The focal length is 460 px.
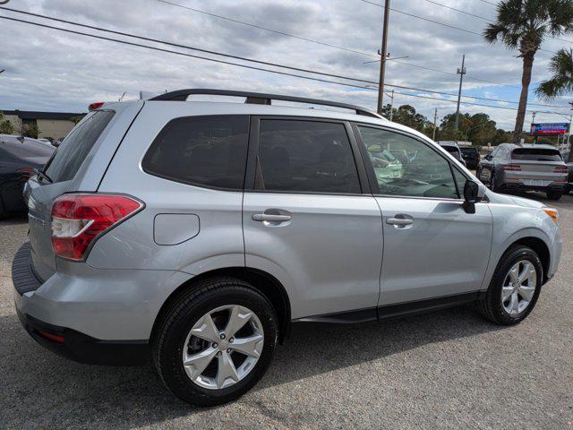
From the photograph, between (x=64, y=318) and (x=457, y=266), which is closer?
(x=64, y=318)

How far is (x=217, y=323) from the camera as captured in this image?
265 centimetres

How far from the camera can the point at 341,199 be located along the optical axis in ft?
9.79

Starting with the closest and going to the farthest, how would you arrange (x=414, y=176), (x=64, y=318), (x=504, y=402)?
1. (x=64, y=318)
2. (x=504, y=402)
3. (x=414, y=176)

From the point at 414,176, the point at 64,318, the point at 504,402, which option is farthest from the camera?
the point at 414,176

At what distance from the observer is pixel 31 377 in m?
2.95

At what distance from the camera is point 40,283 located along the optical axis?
254cm

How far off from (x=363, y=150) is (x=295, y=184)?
25.1 inches

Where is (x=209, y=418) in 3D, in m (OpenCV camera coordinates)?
(-0.44, 1.16, 2.60)

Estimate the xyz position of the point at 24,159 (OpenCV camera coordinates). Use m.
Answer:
(-4.37, -0.93, 7.63)

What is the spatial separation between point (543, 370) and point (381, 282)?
133 cm

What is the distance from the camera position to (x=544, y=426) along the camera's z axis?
2.63 metres

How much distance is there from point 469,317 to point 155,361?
9.76ft

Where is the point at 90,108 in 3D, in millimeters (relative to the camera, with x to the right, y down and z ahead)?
(-1412, -766, 3301)

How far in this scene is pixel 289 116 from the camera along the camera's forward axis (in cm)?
298

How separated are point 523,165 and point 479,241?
35.5ft

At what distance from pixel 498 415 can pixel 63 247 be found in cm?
265

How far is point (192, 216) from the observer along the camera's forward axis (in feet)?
8.09

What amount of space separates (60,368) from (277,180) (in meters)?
1.94

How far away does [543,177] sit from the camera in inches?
513

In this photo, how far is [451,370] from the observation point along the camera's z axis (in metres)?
3.24

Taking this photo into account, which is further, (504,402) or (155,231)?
(504,402)

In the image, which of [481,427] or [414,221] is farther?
[414,221]
